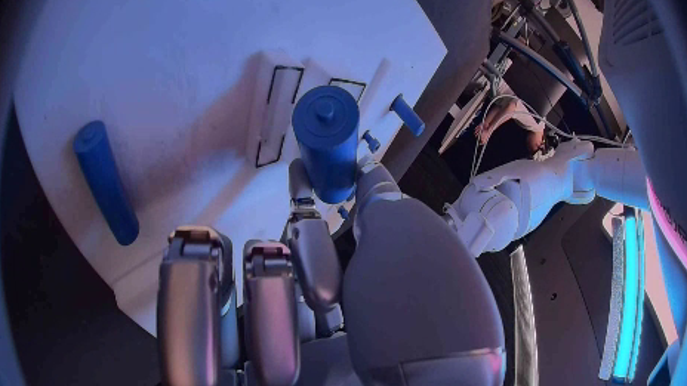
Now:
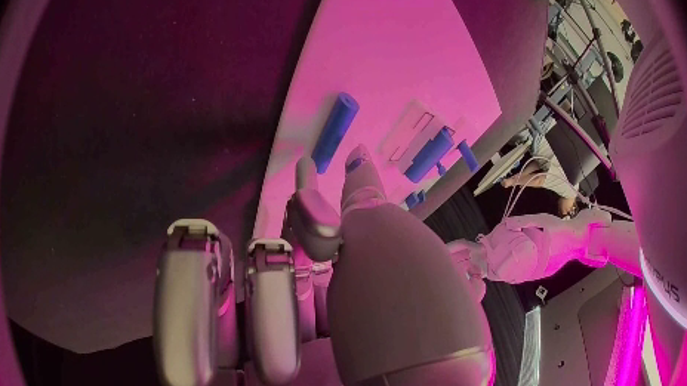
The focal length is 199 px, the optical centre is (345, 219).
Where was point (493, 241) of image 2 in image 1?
[462, 210]
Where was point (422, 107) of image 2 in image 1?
[273, 67]
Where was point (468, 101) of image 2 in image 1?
[385, 39]
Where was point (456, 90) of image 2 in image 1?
[352, 23]
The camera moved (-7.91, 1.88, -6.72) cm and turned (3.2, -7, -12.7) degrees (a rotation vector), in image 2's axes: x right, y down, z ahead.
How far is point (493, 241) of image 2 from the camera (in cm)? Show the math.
In image 1: (462, 210)
Lens distortion: too large to triangulate
Depth ≈ 35.6 cm
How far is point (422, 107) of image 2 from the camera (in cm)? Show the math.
In image 1: (273, 67)
Lens distortion: too large to triangulate
Depth ≈ 15.6 cm
